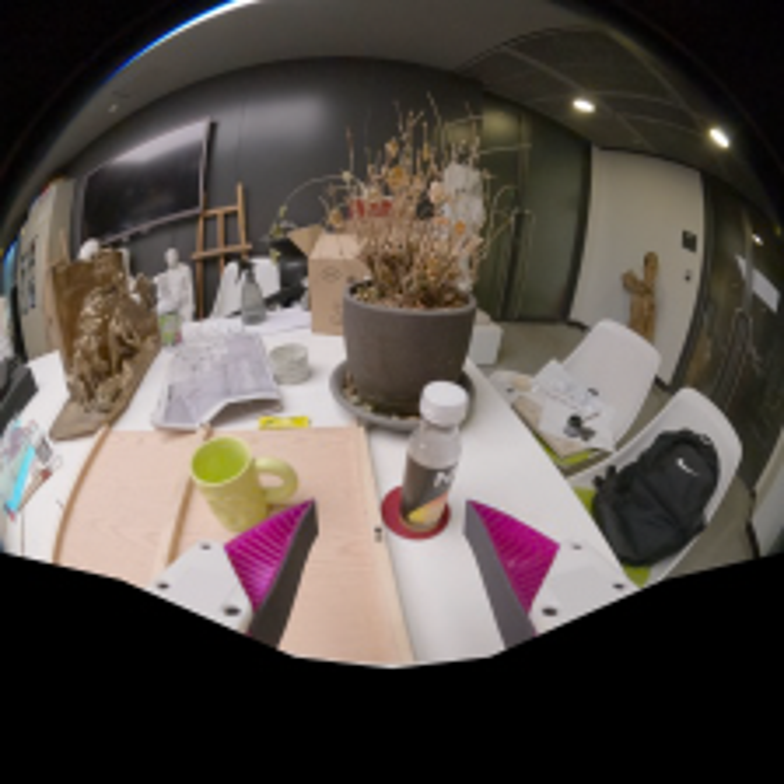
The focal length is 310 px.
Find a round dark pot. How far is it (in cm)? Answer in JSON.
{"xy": [393, 355], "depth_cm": 44.9}
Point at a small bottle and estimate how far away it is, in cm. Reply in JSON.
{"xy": [435, 446], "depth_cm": 27.6}
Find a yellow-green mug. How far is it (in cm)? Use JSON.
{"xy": [225, 470], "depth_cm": 34.1}
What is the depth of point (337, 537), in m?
0.333
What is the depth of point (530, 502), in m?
0.392
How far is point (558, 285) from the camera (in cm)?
331.3
